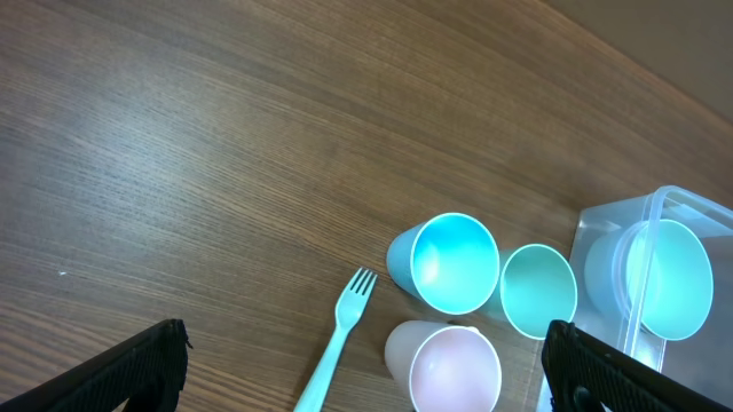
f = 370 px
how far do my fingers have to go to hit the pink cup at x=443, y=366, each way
Travel 6.1 cm to the right, 16.9 cm down and 13.6 cm forward.

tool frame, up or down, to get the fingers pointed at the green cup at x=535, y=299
To aim directly at the green cup at x=535, y=299, the end effector must shift, in its own frame, down.

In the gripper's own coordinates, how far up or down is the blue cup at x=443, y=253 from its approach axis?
For the arm to point straight at the blue cup at x=443, y=253, its up/down shift in the end effector's frame is 12.2 cm down.

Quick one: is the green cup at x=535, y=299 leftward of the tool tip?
no

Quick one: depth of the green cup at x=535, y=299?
Roughly 33.3 cm.

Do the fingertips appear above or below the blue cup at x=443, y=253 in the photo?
The fingertips appear below the blue cup at x=443, y=253 in the photo.

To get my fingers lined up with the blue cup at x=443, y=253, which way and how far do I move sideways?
Looks like 7.2 cm to the right.

